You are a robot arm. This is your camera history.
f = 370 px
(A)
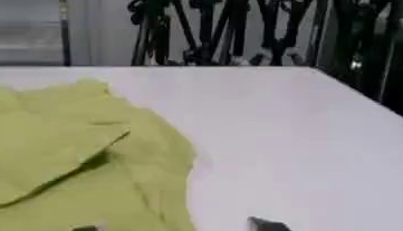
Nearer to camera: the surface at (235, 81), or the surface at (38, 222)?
The surface at (38, 222)
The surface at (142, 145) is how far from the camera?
337 mm
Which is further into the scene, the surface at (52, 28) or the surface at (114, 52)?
The surface at (114, 52)
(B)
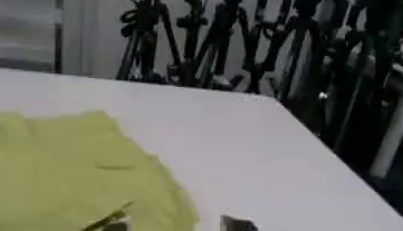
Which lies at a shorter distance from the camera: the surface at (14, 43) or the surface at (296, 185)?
The surface at (296, 185)
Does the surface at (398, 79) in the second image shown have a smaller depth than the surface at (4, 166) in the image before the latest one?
No
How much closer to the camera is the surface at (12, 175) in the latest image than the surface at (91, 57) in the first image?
1138 mm
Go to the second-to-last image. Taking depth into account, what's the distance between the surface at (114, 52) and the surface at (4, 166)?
1294 mm
